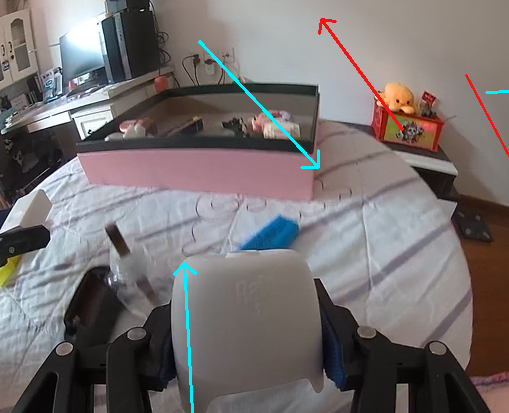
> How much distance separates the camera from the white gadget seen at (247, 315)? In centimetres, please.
Approx. 7 centimeters.
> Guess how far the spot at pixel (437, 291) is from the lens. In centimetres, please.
Approx. 14 centimeters.
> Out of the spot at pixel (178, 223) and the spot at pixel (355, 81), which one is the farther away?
The spot at pixel (355, 81).
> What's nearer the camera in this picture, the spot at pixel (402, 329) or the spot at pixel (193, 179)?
The spot at pixel (402, 329).
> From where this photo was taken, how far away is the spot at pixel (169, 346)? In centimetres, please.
Approx. 7 centimeters.
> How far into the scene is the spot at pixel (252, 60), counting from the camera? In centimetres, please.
Approx. 118 centimeters.
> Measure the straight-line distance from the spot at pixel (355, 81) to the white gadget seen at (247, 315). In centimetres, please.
Approx. 133 centimeters.
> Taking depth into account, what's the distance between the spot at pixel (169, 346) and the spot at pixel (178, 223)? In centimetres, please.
Approx. 15 centimeters.
